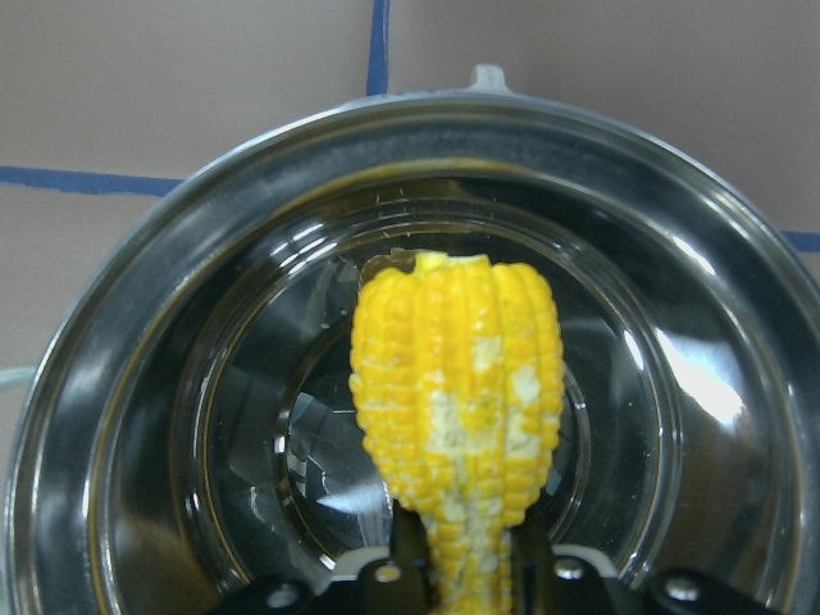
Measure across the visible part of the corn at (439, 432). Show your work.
Actual size ≈ 4.5 cm
Endpoints: (363, 429), (559, 439)
Size in the image = sqrt((559 - 363)^2 + (439 - 429)^2) = 196 px
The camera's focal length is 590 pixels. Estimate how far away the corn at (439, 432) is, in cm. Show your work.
Distance from the camera = focal length * actual size / size in the image = 590 * 4.5 / 196 = 13.5 cm
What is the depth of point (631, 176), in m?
0.17
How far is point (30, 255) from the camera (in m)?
0.28
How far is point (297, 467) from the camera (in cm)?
24.4
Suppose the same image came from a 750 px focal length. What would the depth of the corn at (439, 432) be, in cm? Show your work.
Distance from the camera = focal length * actual size / size in the image = 750 * 4.5 / 196 = 17.2 cm
